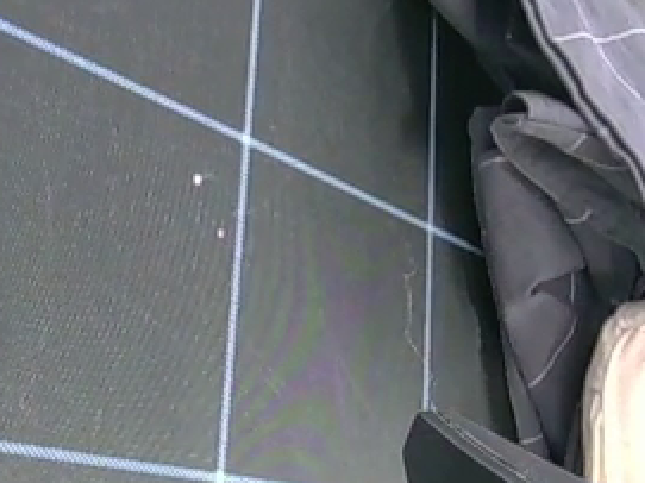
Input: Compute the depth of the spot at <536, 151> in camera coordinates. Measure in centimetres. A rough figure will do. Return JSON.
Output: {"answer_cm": 38}
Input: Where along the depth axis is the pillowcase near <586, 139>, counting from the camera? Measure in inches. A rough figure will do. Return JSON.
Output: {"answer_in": 14}
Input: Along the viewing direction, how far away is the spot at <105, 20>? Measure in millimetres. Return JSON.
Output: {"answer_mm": 266}
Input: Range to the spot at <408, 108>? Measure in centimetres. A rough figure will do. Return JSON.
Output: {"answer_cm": 38}
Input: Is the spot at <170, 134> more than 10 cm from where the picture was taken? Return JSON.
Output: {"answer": true}
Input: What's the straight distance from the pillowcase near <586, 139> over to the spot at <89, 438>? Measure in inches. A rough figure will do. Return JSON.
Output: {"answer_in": 8}
